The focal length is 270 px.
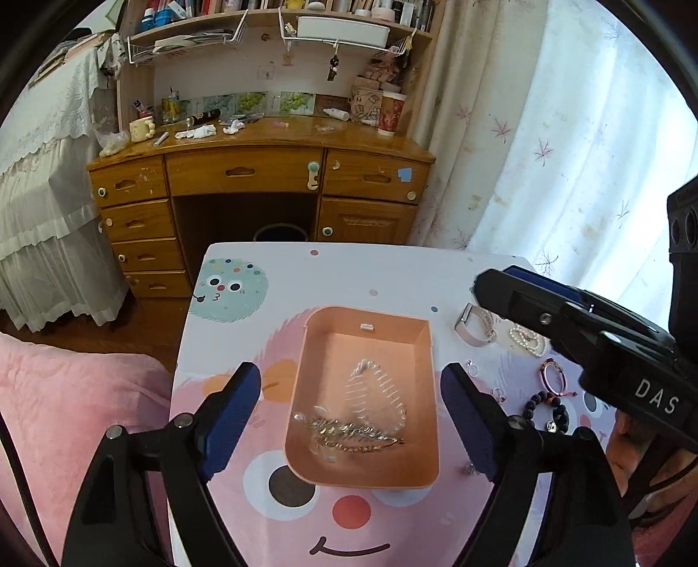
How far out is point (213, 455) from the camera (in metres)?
0.065

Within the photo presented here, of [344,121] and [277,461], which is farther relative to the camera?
[344,121]

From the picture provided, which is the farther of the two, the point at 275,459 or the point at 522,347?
the point at 522,347

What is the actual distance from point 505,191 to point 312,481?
61.5cm

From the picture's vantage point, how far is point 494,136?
48.2 centimetres

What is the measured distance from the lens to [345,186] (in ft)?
2.532

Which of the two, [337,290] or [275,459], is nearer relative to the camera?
[275,459]

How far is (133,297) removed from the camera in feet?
3.292

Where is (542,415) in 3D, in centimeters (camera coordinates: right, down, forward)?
(26.2, 15.9, 26.2)

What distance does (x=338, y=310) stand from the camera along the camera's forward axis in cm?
28.0

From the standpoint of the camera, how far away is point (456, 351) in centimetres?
32.0

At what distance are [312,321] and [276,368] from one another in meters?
0.065

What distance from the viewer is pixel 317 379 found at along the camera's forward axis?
26.4 centimetres

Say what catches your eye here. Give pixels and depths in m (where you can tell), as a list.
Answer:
- gold chain (352, 433)
- dark bead bracelet (547, 411)
- cartoon-printed table (349, 274): 0.387 m
- peach tray (419, 348): 0.294 m
- clear bead strand (375, 391)

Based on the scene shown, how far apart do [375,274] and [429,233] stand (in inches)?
20.78

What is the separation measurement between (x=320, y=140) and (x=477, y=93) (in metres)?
0.462

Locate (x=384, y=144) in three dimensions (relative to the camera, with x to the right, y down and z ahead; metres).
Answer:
(0.116, -0.475, 0.739)

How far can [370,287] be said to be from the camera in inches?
14.81
